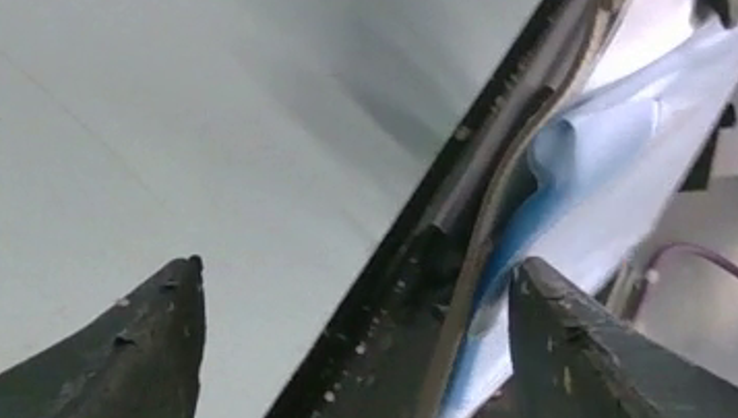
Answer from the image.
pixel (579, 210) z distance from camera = 139 millimetres.
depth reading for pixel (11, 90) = 410 millimetres.
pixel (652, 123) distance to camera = 144 millimetres.
